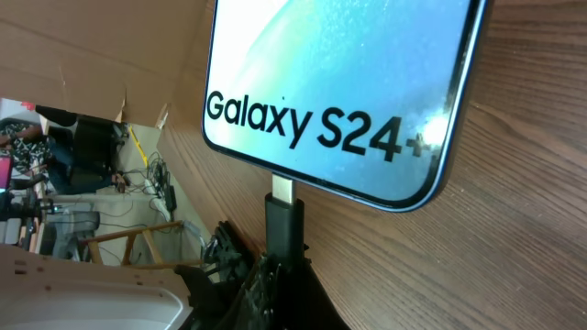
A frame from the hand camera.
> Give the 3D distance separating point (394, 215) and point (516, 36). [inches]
Approximately 8.8 in
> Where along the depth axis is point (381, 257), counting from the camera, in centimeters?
Approximately 36.4 cm
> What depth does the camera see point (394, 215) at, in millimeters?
Approximately 357 mm
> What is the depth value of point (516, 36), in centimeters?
Approximately 29.1 cm
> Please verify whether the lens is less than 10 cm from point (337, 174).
Yes
